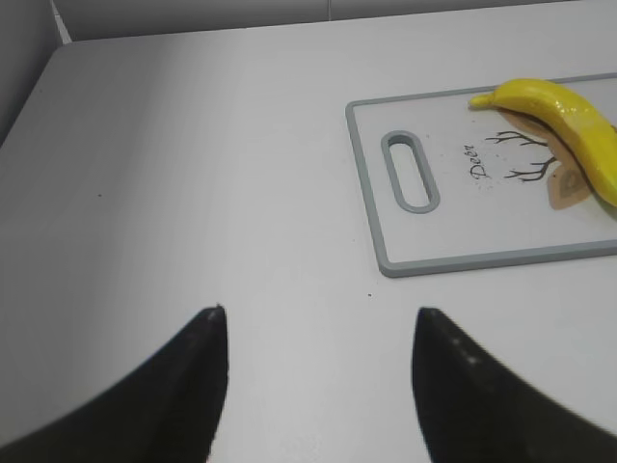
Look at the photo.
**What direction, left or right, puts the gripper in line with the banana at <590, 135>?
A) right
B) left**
A

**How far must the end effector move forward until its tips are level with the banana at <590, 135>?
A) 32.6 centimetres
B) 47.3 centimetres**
A

